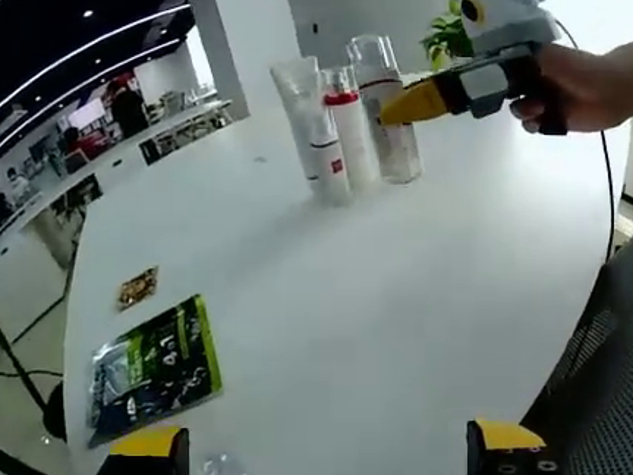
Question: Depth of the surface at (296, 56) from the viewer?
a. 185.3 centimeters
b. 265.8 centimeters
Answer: b. 265.8 centimeters

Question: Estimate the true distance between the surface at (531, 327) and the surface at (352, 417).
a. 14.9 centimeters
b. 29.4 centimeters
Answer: a. 14.9 centimeters

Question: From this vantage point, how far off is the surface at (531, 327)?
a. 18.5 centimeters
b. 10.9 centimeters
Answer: a. 18.5 centimeters

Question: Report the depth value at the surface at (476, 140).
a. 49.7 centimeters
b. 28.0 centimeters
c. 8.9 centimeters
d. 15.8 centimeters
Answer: a. 49.7 centimeters

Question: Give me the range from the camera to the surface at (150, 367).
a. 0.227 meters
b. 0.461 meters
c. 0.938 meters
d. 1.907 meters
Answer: a. 0.227 meters

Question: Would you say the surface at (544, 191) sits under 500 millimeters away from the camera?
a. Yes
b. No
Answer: a. Yes

